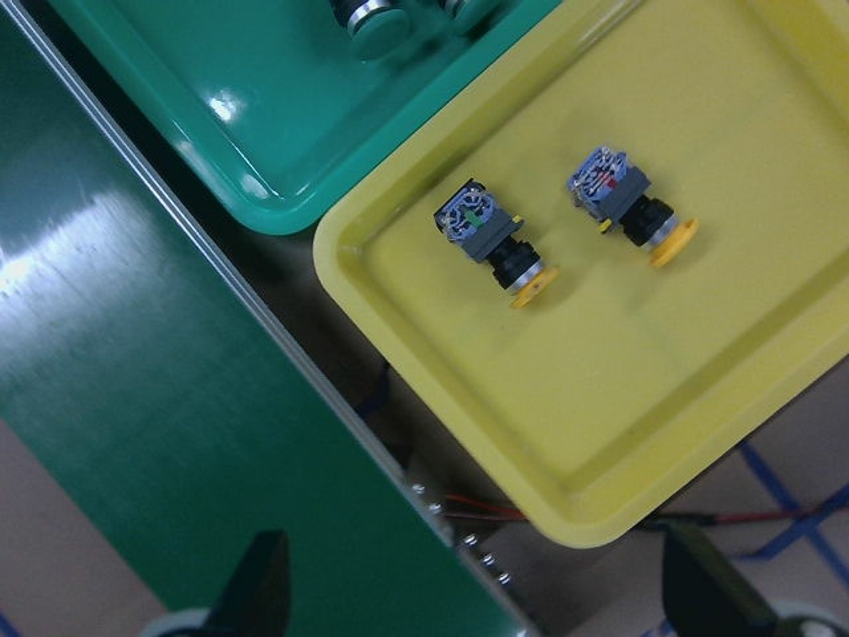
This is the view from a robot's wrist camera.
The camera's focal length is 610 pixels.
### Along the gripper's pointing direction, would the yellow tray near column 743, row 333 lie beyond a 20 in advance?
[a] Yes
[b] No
b

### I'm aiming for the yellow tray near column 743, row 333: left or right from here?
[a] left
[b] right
b

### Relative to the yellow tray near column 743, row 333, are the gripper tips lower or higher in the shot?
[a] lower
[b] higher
a

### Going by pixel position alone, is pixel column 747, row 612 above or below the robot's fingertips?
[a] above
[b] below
b

